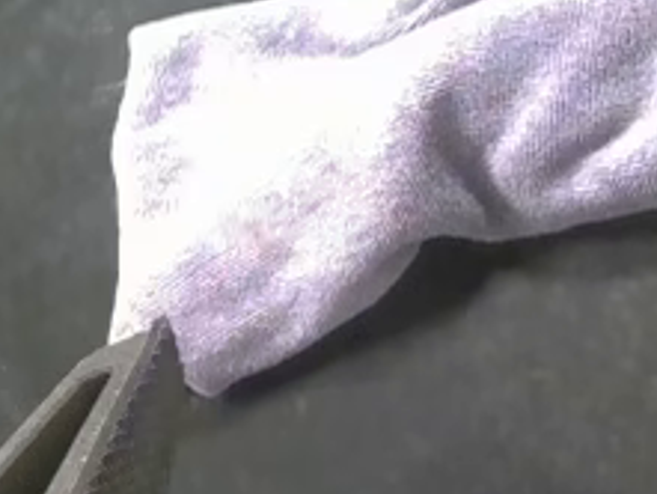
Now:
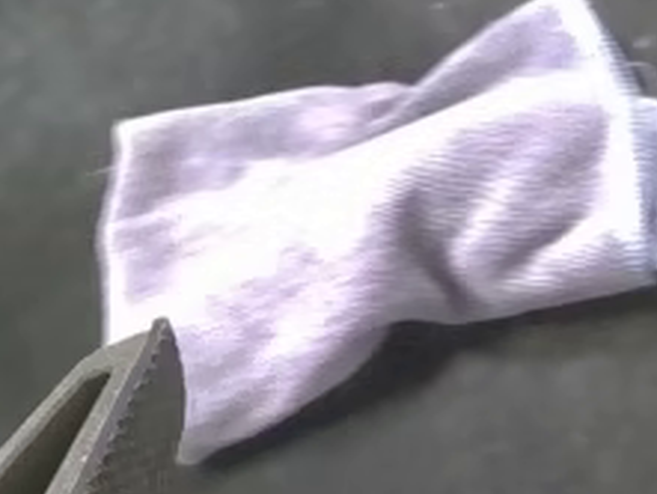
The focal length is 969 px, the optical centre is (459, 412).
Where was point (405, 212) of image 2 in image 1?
[436, 115]
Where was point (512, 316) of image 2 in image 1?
[556, 232]
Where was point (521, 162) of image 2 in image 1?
[567, 56]
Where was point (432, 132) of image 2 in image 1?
[468, 25]
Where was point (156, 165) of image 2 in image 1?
[169, 73]
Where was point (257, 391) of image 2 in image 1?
[277, 316]
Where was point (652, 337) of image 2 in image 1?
out of view
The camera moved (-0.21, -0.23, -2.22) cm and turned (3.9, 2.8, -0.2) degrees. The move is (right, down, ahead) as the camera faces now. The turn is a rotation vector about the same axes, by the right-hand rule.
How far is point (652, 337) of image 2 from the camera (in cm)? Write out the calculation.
Match in image 1: out of view, so can't triangulate
Depth ≈ 26.6 cm
